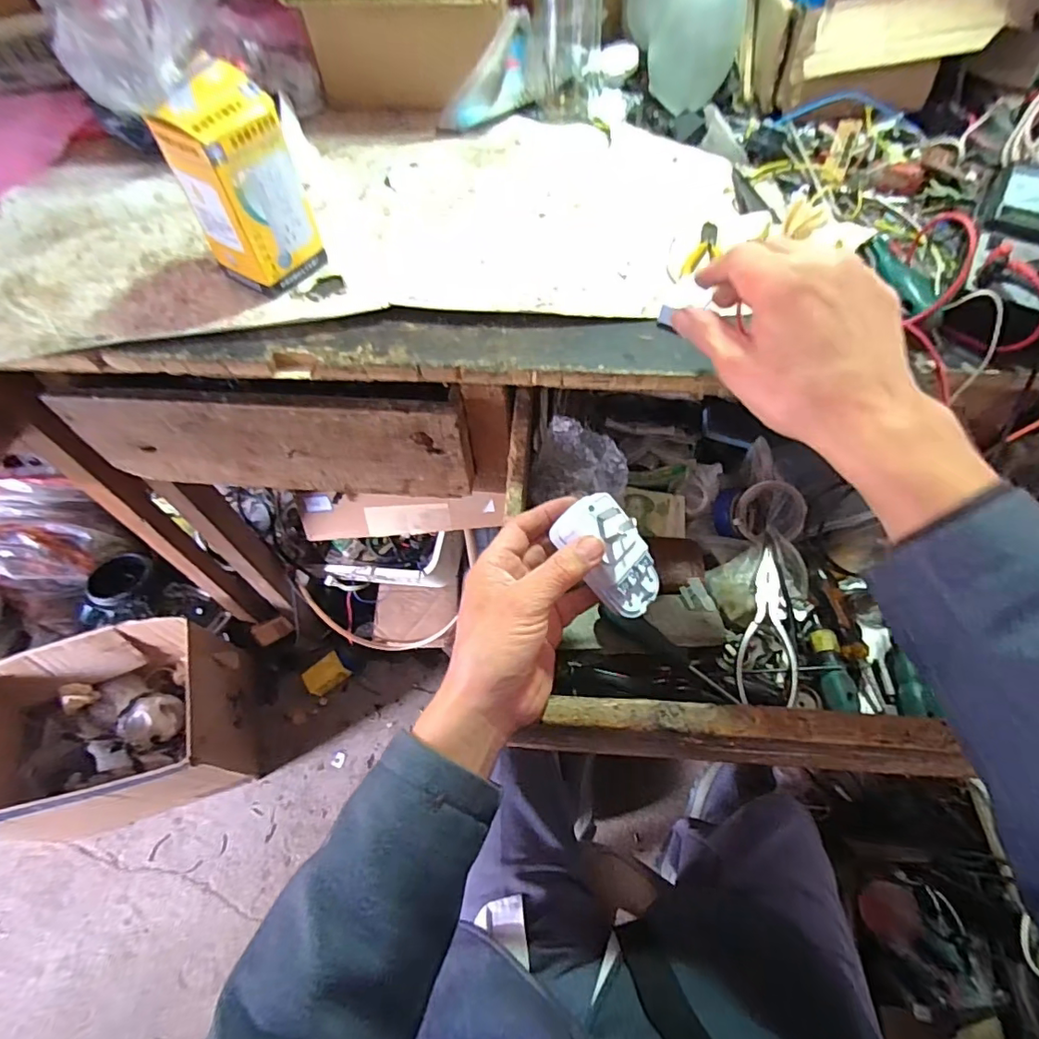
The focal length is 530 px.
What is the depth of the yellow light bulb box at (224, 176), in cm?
41.6
